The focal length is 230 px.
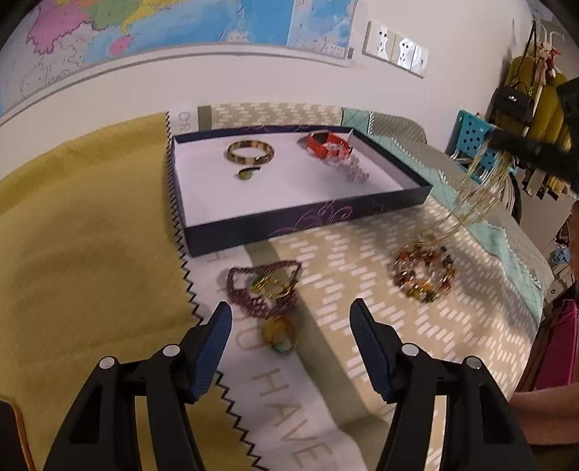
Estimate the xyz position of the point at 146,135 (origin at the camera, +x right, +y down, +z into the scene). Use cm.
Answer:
(-22.0, -15.7, 28.9)

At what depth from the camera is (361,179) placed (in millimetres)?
285

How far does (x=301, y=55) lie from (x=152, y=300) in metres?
0.441

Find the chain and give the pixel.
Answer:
(473, 191)

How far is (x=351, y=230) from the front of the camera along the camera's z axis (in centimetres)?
22.0

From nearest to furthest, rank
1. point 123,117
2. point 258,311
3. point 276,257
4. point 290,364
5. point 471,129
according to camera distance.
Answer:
point 290,364 → point 258,311 → point 276,257 → point 123,117 → point 471,129

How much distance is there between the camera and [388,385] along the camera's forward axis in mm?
61

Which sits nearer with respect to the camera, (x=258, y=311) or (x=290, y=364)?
(x=290, y=364)

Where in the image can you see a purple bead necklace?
[264, 284]

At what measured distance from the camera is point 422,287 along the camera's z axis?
6.88 inches

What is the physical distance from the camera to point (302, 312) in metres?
0.151

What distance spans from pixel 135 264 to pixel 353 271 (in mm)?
176

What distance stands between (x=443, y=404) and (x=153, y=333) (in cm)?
20.4

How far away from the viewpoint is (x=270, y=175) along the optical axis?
263 mm

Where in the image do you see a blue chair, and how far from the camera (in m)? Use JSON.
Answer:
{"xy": [475, 136], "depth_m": 0.622}

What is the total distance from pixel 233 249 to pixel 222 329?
9.0 centimetres

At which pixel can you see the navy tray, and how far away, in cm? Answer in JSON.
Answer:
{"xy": [307, 220], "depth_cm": 19.9}

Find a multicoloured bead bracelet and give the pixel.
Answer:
[421, 275]

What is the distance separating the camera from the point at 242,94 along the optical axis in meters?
0.348

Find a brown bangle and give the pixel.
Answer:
[251,153]

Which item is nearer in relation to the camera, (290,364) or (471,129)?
(290,364)

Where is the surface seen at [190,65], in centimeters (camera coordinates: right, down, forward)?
(-15.4, -26.9, 27.1)

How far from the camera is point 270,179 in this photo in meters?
0.257
